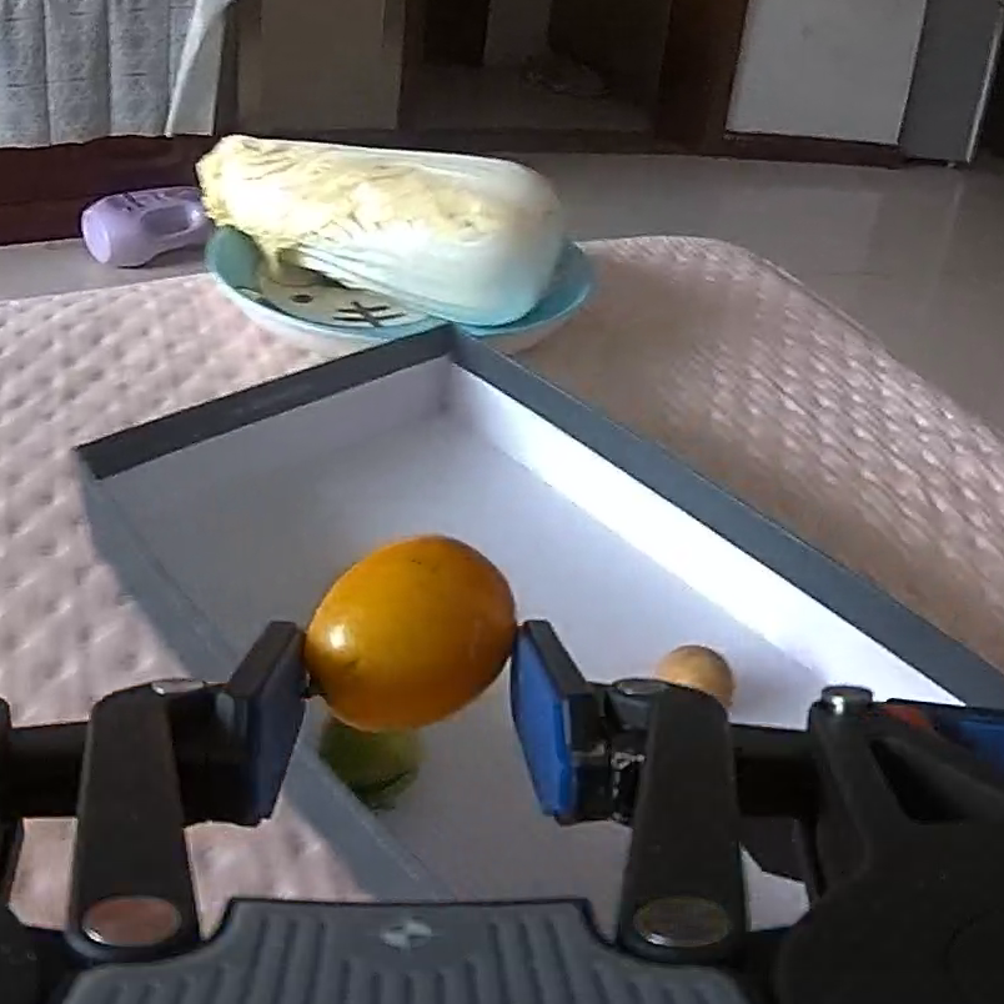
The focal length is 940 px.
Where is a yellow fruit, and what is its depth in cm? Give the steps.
Pixel: (408, 637)
Opposite edges: (326, 701), (494, 567)
Size in pixels = sqrt((494 - 326)**2 + (701 - 567)**2) = 215 px
Real size ~ 3.6 cm
Depth = focal length * real size / size in pixels = 940 * 3.6 / 215 = 15.7 cm
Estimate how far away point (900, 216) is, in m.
2.445
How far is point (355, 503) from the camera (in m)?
0.353
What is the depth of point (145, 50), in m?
1.528
